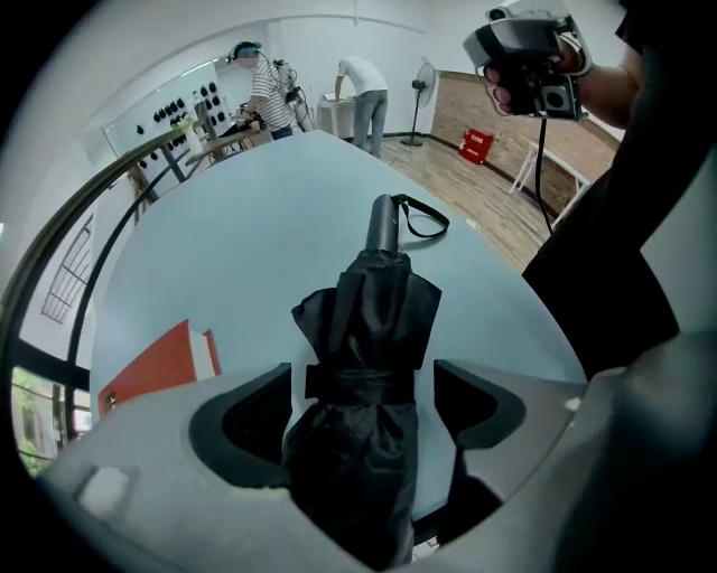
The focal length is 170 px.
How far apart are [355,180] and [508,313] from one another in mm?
336

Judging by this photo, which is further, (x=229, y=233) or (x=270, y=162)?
(x=270, y=162)

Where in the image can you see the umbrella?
(374, 325)

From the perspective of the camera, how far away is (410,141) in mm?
2542

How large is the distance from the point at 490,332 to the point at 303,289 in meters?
0.210

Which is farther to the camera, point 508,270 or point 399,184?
point 399,184

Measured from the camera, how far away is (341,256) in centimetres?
20.4

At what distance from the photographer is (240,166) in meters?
0.407

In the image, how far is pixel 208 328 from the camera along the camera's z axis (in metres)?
0.153

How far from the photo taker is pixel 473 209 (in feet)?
4.926

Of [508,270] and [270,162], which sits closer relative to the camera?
[508,270]

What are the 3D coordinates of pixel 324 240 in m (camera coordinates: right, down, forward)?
(-0.049, -0.057, 0.220)

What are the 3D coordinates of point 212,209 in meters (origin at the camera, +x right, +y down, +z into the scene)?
(-0.331, -0.163, 0.287)

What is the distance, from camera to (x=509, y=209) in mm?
1563

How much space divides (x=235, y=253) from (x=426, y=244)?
0.271 m

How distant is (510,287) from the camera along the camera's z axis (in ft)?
0.597

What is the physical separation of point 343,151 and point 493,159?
3496 millimetres

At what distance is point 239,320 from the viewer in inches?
6.29
